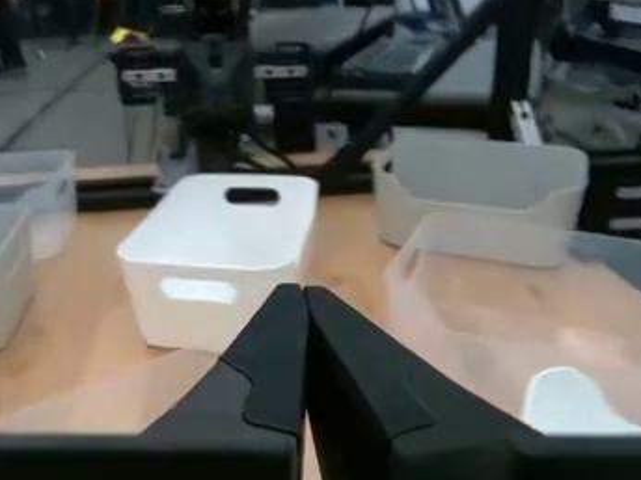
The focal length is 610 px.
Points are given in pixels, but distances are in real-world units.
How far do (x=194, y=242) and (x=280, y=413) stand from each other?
540 millimetres

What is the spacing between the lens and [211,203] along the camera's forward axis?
613 mm

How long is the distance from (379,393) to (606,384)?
0.344 metres

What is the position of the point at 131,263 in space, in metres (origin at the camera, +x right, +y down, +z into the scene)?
(-0.142, 0.018, 0.440)

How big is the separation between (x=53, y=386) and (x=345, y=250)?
0.319 m

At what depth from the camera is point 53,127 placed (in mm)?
3614

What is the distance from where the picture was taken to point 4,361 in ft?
1.491

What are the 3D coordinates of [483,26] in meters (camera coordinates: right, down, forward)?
(0.193, -0.258, 0.746)

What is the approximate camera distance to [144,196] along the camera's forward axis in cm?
73.6

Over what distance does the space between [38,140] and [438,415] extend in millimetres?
3787

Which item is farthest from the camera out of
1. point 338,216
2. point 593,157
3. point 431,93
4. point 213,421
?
point 431,93

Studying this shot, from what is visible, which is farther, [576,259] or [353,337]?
[576,259]

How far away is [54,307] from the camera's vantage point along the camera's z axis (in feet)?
1.743

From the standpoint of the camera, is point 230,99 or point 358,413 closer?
point 358,413

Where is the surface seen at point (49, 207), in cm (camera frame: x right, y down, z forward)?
(-29.1, -3.5, 61.4)

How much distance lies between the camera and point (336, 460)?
80 millimetres

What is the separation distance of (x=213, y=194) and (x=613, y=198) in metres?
0.545

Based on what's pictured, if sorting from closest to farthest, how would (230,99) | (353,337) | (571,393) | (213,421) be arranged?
(213,421) → (353,337) → (571,393) → (230,99)

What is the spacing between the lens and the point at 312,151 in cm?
97.2

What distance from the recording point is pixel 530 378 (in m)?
0.406

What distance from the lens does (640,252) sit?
1.851ft

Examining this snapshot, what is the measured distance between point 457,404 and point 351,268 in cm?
53.5
